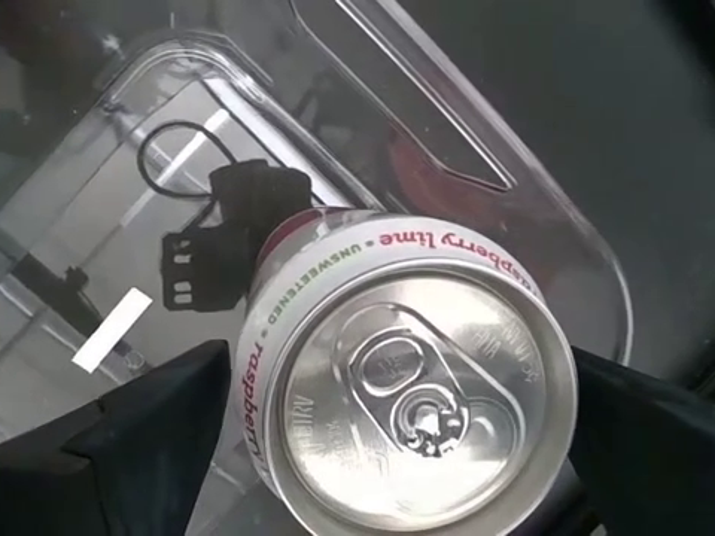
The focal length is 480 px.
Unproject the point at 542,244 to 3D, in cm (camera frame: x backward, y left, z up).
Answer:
(-24.0, -9.0, 1.1)

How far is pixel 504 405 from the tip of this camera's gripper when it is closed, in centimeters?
2.8

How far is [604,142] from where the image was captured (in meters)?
0.241

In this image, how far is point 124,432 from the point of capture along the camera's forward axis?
0.208 ft

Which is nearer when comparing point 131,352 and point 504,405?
point 504,405

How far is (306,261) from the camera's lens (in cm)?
8.8

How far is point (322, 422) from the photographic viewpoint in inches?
3.42

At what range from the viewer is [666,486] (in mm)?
72

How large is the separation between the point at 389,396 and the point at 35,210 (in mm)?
170

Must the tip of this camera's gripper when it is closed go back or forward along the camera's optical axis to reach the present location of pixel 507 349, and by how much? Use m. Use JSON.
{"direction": "back", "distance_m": 0.020}

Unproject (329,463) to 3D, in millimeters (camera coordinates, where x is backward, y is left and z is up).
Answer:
(-88, 5, -36)

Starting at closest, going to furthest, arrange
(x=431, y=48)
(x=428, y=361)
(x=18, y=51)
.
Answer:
(x=428, y=361) < (x=18, y=51) < (x=431, y=48)

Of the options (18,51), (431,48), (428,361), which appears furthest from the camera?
(431,48)

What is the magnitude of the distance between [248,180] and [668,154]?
208 millimetres

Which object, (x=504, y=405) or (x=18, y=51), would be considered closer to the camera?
(x=504, y=405)

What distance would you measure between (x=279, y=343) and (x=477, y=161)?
17.1cm

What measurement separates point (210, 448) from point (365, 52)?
175 millimetres

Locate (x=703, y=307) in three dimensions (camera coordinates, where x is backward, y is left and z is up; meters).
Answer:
(-0.264, -0.185, -0.021)

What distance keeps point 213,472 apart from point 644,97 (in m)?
0.275

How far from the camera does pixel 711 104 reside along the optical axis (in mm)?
248

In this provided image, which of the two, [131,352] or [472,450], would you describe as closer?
[472,450]

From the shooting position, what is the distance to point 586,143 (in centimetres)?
23.9

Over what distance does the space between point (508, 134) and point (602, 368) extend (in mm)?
162

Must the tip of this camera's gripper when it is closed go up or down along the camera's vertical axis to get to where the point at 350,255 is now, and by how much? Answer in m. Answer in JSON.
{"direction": "up", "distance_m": 0.022}

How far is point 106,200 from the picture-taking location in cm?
19.0

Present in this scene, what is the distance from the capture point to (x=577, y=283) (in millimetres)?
247

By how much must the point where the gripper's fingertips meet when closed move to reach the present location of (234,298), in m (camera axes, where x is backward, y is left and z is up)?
(-0.097, 0.059, 0.006)
